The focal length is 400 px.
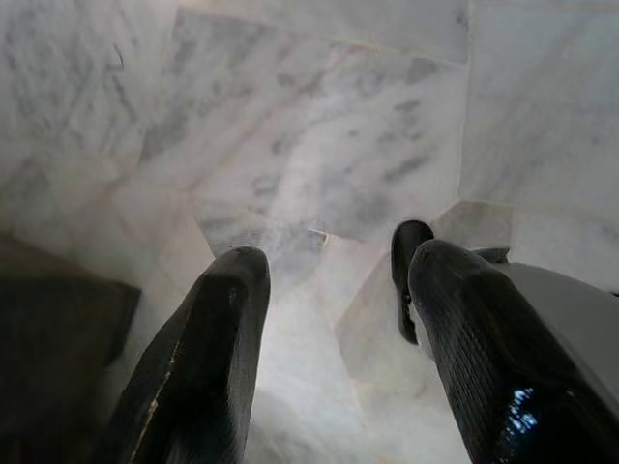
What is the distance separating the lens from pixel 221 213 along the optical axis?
0.692 metres

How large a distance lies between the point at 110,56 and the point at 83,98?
94 millimetres

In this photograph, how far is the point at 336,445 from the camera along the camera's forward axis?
67.8 cm

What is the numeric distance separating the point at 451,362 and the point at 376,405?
649mm

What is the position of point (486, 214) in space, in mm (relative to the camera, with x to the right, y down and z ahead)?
(277, -32, 626)

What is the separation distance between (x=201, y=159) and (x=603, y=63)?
65.9 cm

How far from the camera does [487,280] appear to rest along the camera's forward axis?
2.83 inches

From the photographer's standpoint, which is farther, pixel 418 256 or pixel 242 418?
pixel 418 256

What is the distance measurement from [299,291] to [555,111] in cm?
50.0

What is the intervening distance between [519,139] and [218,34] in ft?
1.750

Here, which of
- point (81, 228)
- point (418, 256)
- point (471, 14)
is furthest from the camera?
point (81, 228)

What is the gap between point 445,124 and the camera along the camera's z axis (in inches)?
24.71

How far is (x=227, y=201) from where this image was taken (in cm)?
68.9

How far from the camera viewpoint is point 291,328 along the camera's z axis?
68.1 centimetres

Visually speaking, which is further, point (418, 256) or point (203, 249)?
point (203, 249)

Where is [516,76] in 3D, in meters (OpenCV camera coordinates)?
(0.321, -0.248, 0.611)

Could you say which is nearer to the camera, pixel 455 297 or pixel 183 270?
pixel 455 297

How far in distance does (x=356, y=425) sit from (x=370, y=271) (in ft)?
0.879

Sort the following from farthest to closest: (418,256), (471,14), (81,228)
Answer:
(81,228) → (471,14) → (418,256)

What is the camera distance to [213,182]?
0.691 metres

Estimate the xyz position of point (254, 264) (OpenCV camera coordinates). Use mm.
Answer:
(-13, 7, 87)

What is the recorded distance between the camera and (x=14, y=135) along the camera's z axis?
2.558 feet

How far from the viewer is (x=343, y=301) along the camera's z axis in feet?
2.189
